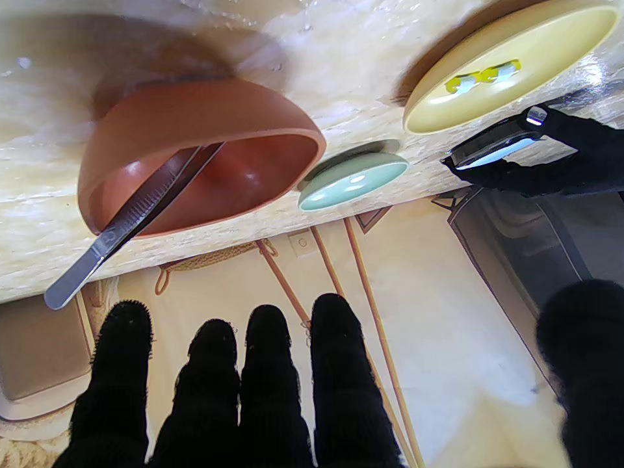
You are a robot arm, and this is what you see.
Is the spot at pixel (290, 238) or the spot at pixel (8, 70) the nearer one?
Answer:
The spot at pixel (8, 70)
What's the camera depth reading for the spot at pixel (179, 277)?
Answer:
475 mm
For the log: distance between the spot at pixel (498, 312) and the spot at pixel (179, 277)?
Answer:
589 mm
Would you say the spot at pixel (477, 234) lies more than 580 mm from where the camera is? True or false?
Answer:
True
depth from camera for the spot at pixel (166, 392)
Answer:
400 mm
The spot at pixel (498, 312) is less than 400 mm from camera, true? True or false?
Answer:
False
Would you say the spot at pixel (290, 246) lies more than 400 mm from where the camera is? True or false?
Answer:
True
